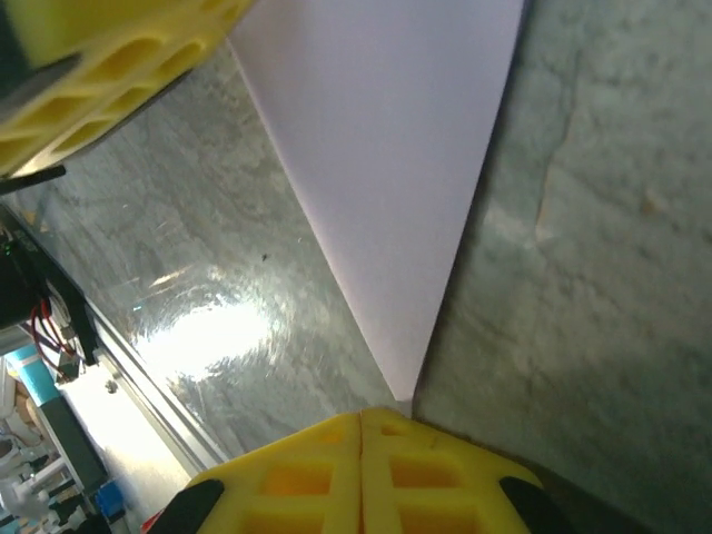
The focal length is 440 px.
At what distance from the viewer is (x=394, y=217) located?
71mm

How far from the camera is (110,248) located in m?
0.197

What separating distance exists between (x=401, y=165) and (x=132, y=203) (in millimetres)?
124

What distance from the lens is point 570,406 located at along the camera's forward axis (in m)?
0.061

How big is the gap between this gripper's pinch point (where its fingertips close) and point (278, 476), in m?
0.026

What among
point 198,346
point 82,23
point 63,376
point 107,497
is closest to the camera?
point 82,23

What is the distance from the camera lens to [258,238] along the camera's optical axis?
103 millimetres

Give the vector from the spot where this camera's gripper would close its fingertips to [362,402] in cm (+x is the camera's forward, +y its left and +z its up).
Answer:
(0.5, 0.0, 0.5)

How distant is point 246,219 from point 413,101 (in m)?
0.057

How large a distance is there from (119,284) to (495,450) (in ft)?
0.641

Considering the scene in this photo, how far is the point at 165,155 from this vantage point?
0.122 metres

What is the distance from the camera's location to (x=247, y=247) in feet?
0.356

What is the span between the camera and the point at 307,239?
9.0 centimetres

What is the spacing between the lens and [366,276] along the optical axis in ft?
0.263

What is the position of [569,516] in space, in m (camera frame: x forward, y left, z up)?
(0.069, -0.034, -0.040)

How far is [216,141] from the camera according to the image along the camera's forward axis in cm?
10.1

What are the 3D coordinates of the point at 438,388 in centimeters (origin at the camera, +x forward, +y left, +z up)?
(7.9, -1.5, -2.2)

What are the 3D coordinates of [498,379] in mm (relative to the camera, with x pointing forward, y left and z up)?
(68, -22, -18)

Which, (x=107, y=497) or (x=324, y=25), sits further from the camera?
(x=107, y=497)

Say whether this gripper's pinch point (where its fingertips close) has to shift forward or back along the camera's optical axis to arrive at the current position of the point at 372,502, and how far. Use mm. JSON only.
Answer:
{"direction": "back", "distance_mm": 34}

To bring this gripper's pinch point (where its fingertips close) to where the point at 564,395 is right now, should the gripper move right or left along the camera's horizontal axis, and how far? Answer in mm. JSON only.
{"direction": "right", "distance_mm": 28}

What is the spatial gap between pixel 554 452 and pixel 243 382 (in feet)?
0.341

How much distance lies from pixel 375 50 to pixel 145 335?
0.194 m

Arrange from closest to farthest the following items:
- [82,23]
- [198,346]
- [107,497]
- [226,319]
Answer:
1. [82,23]
2. [226,319]
3. [198,346]
4. [107,497]

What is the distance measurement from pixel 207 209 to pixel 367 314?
0.058m

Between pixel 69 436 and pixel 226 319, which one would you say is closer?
pixel 226 319
